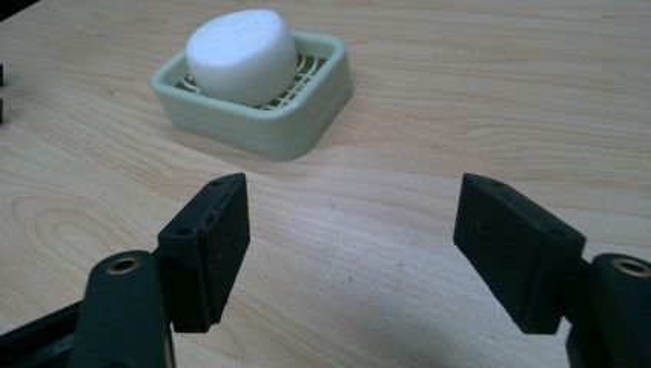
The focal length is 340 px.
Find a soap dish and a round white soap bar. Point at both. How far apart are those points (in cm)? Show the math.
Soap dish: at (277, 129), depth ≈ 18.2 cm
Round white soap bar: at (240, 49), depth ≈ 18.8 cm
Difference across the image ≈ 5.1 cm
Depth difference = 18.8 − 18.2 = 0.6 cm
Total distance = √(difference across the image² + depth difference²) = √(5.1² + 0.6²) = 5.1 cm
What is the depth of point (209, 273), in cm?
7.1
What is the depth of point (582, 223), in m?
0.15
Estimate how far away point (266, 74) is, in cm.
19.3
